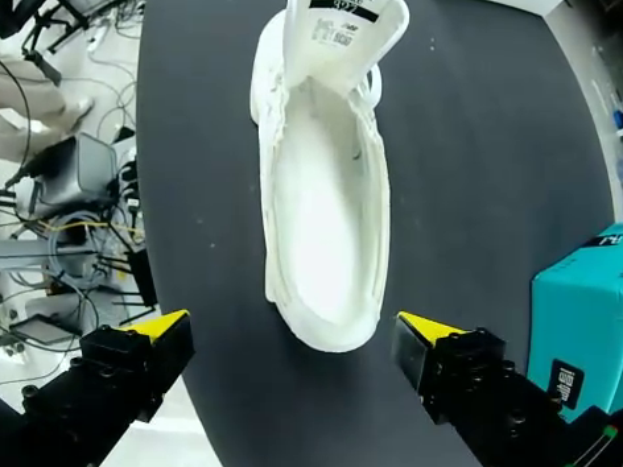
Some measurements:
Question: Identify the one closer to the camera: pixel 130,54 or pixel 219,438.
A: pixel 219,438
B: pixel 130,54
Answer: A: pixel 219,438

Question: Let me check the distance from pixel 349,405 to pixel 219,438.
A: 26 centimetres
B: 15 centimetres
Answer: B: 15 centimetres

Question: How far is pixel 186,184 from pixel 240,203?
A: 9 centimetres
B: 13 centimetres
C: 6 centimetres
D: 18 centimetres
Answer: C: 6 centimetres

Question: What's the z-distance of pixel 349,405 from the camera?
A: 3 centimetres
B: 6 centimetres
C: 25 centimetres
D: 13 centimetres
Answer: C: 25 centimetres

